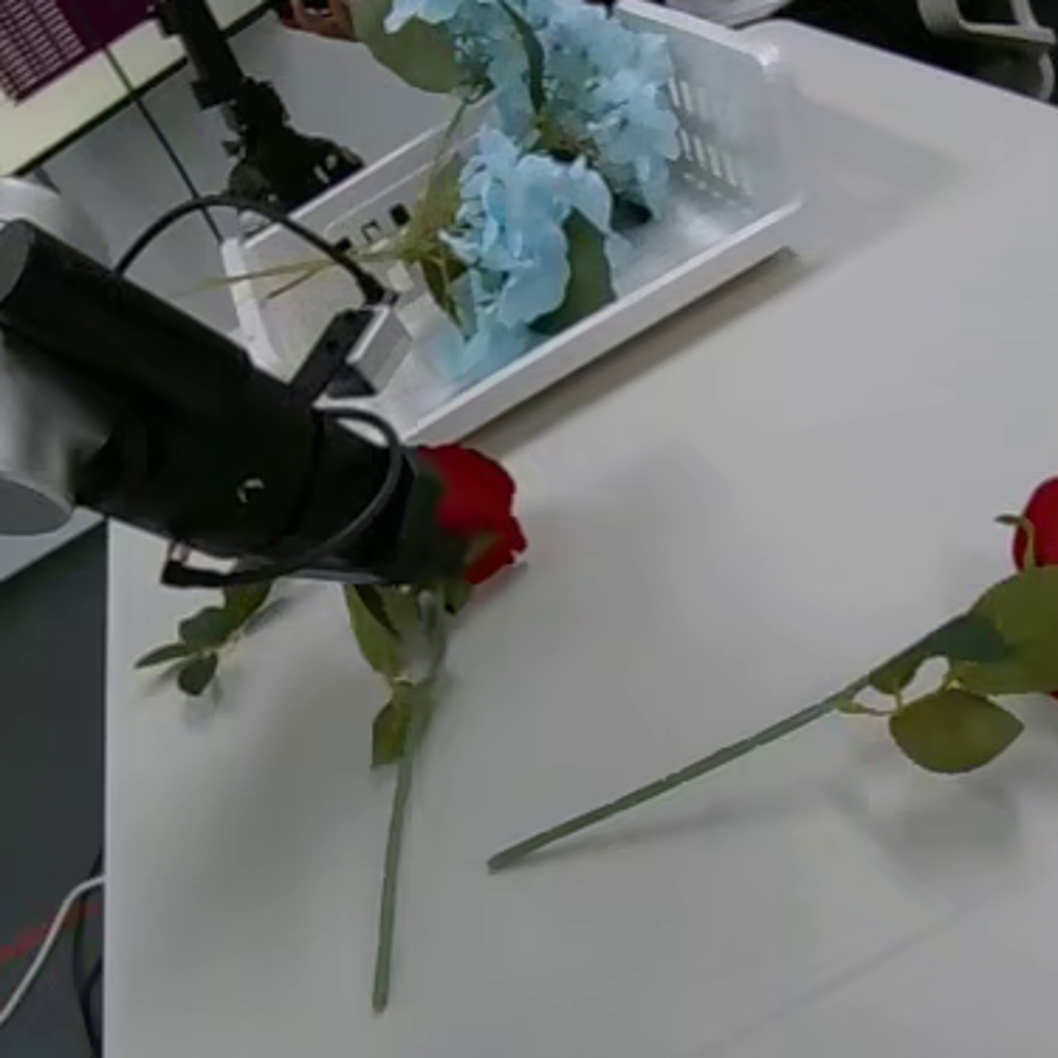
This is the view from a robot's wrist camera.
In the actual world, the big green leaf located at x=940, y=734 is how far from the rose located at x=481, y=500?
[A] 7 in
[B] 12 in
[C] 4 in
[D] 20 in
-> B
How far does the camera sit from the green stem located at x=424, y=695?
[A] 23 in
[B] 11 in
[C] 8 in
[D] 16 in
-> A
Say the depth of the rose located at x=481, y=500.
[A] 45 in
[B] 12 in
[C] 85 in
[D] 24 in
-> D
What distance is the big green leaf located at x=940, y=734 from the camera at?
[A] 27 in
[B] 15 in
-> B
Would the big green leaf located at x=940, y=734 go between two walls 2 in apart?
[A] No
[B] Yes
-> B
